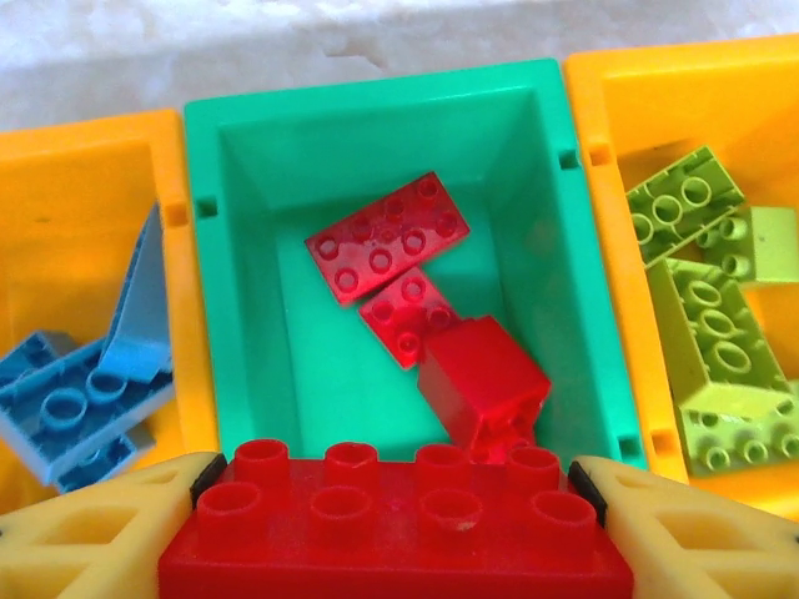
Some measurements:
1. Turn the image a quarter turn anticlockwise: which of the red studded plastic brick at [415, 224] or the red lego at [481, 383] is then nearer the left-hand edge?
the red studded plastic brick
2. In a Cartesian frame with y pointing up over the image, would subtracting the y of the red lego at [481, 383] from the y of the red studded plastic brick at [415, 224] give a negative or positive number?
positive
